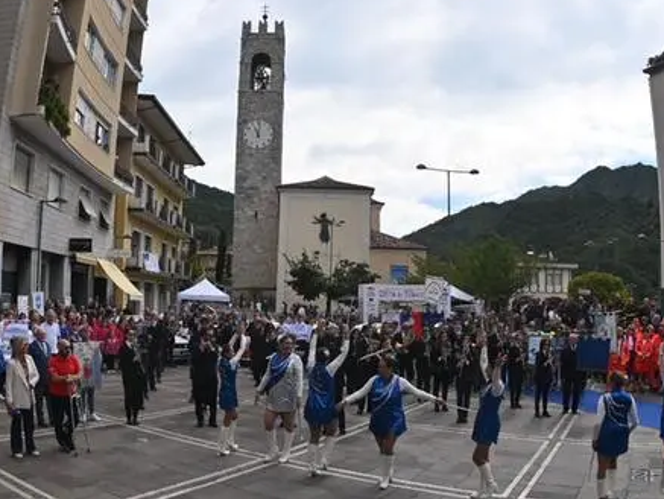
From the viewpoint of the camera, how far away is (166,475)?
944 centimetres

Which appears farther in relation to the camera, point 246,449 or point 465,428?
point 465,428

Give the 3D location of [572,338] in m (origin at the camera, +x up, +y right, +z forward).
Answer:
(-2.23, 5.87, 16.24)

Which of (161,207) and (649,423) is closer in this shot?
(649,423)

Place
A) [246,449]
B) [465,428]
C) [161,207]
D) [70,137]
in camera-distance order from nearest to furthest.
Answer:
[246,449] → [465,428] → [70,137] → [161,207]

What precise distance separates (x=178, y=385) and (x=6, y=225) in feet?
25.8

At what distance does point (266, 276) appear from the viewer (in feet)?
247

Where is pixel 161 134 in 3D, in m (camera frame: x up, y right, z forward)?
(7.84, -11.92, 46.46)

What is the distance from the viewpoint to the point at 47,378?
1134cm

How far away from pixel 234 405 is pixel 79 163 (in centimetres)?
1856

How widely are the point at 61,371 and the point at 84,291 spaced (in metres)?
22.8

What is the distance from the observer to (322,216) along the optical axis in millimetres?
74682

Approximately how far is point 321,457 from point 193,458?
2114mm

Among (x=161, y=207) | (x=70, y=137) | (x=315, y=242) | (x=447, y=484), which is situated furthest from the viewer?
(x=315, y=242)

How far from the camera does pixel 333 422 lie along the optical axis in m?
10.1

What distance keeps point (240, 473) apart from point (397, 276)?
47865mm

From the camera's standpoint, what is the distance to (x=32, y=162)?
2343cm

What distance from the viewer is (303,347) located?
18.5 meters

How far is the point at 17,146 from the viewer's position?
22.5 m

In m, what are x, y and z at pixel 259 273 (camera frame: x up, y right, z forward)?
(-2.89, -8.45, 75.27)

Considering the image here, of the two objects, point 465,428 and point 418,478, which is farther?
point 465,428

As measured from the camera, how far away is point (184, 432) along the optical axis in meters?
12.6

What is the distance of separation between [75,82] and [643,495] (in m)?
23.7
